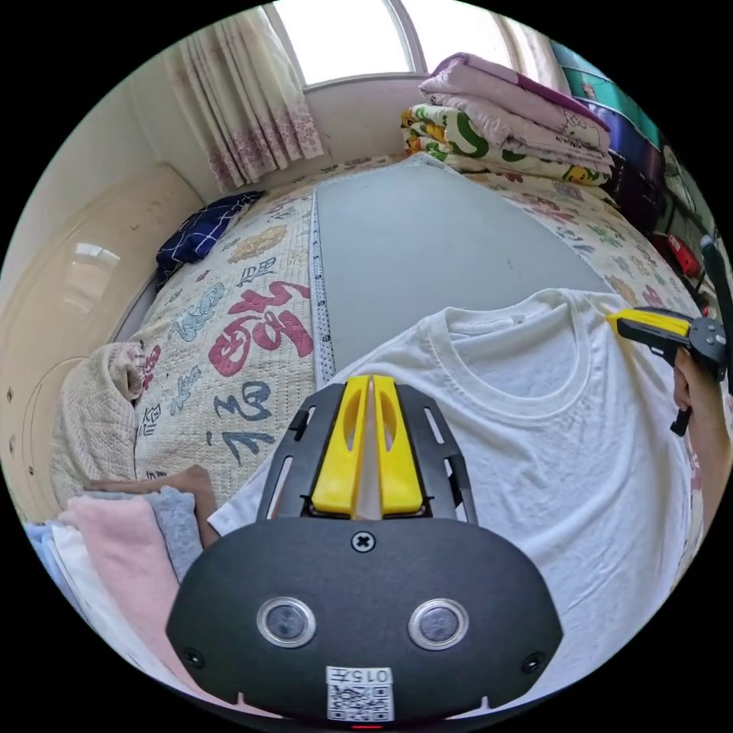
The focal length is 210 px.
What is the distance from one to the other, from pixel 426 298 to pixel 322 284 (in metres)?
0.170

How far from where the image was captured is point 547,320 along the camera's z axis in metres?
0.204

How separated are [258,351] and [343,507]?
29.8 cm

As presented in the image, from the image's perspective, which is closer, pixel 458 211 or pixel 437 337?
pixel 437 337

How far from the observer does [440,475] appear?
0.069m

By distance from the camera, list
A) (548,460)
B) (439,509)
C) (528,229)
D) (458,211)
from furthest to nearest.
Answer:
(458,211)
(528,229)
(548,460)
(439,509)

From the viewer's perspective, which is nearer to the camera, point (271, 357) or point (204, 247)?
point (271, 357)

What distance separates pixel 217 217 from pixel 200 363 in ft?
3.020

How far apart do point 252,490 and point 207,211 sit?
4.277 feet

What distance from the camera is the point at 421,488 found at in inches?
2.59

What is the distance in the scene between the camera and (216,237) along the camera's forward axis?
2.173 ft

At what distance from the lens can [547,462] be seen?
151 mm

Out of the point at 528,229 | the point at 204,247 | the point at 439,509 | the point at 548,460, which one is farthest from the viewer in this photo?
the point at 204,247

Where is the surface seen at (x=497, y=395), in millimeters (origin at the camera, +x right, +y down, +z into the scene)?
(128, 21, 190)

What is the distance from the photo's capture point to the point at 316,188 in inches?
27.89

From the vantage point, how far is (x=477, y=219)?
35.4cm

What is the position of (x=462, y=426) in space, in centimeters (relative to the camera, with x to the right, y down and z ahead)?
(8.9, 5.0, 18.8)

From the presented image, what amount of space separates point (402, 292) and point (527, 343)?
0.173 metres

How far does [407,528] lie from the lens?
49mm

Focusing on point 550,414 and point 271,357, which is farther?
point 271,357

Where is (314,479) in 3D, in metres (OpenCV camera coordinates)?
(-0.019, 0.037, 0.068)

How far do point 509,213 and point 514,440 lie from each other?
1.727 ft

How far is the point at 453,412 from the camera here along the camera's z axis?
192mm
